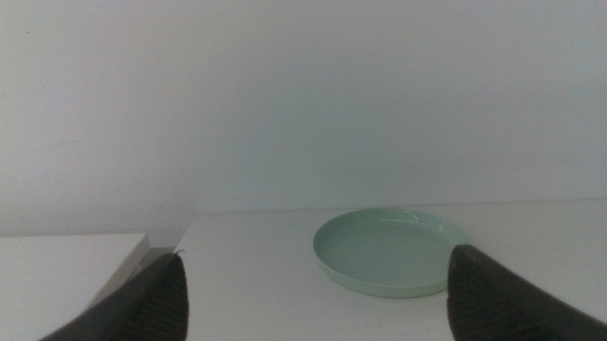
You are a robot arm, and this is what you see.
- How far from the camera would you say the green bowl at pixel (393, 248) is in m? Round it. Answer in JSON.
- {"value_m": 0.52}
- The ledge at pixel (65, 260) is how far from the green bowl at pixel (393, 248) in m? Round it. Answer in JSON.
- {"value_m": 0.41}
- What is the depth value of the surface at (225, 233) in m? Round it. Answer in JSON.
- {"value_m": 0.60}
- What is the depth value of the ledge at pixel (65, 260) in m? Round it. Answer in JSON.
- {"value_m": 0.55}
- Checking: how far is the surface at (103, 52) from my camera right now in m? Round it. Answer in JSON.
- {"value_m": 0.58}
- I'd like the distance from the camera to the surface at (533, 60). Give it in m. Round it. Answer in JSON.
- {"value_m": 0.58}
